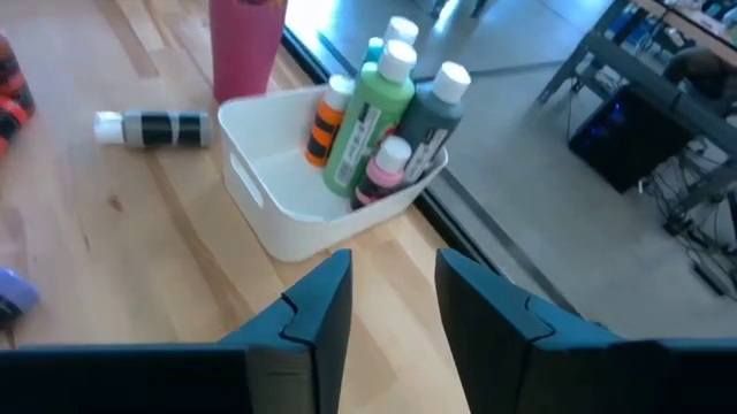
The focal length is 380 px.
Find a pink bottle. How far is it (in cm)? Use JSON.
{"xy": [247, 21], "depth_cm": 35.4}
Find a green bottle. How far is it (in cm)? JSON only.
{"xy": [385, 87], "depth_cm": 30.9}
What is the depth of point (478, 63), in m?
2.835
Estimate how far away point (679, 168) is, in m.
2.409
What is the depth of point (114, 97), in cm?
39.2
